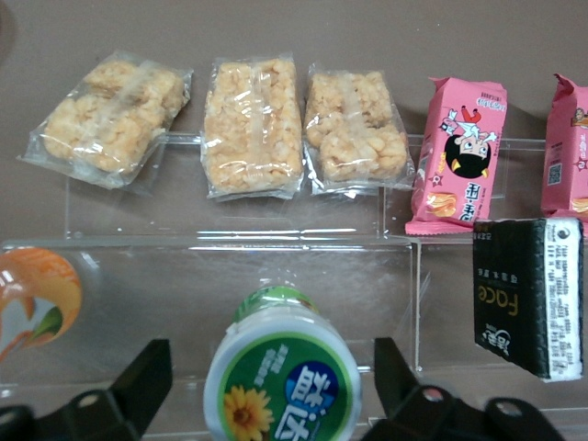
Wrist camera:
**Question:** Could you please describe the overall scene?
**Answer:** Several packaged items rest on or around clear plastic trays set on a plain grey-brown surface. Three clear-wrapped puffed snacks and two pink packets form the upper row, while a round orange item, a white container with a green lid label and a black box lie below. Two dark gripper jaws extend in from the bottom edge.

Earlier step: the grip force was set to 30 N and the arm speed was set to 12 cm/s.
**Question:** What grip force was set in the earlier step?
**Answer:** The grip force was set to 30 N.

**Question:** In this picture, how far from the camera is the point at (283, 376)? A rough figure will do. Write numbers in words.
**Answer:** twelve centimetres

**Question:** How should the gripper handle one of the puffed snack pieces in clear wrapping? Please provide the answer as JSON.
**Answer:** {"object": "puffed snack in clear wrapping", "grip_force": "gentle", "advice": "Close the jaws slowly around the sides and avoid squeezing hard, as the snack may crumble."}

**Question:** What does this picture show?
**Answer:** The picture shows a gripper's view of assorted small packaged goods arranged on and around clear plastic trays.

